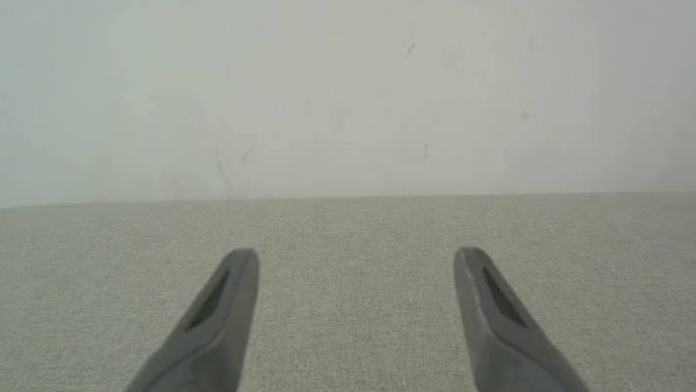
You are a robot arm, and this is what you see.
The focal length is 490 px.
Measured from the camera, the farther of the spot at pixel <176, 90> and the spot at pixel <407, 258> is the spot at pixel <176, 90>.
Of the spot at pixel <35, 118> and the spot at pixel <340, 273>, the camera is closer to the spot at pixel <340, 273>.
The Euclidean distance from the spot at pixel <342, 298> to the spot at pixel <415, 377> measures 78 mm.
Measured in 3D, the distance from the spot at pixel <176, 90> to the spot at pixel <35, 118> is 170 mm.
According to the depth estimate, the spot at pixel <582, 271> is 326 mm from the camera.
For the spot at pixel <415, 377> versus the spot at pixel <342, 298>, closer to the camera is the spot at pixel <415, 377>.
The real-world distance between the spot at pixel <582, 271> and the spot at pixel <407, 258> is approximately 121 mm.
